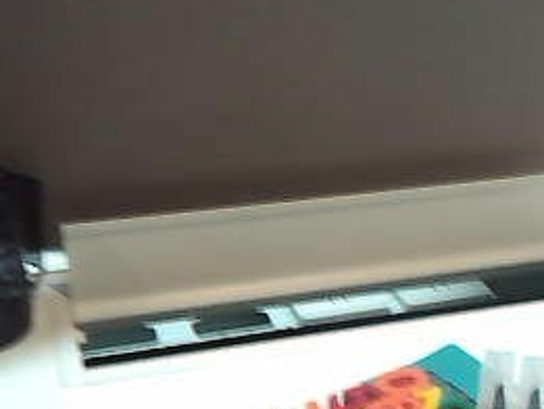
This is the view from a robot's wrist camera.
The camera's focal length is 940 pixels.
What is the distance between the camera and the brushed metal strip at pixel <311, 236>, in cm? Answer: 67.8 cm
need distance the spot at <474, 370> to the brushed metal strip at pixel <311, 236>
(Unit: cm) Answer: 17.1 cm
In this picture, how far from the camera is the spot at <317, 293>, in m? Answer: 0.658 m
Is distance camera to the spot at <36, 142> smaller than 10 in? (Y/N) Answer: N
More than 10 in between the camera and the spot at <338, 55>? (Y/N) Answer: Y
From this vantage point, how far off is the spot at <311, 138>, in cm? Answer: 68.7 cm
